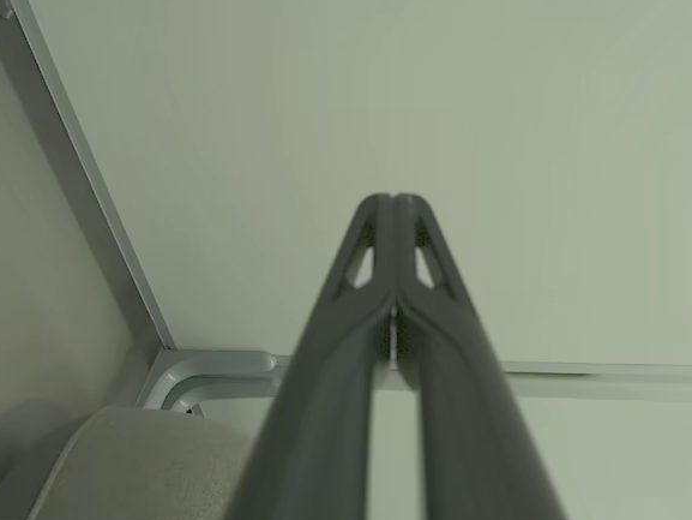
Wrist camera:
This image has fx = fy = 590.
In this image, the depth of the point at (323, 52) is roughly 58.0 cm.
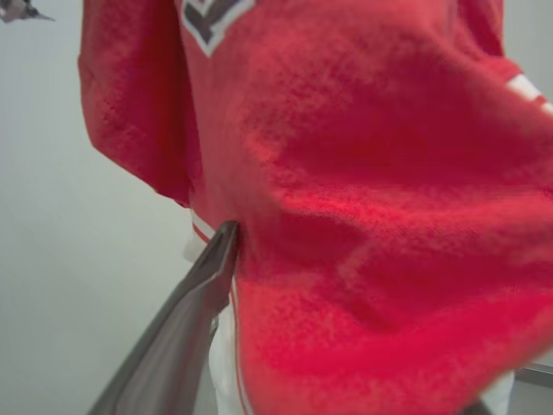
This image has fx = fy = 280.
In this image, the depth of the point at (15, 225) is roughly 44.1 cm.
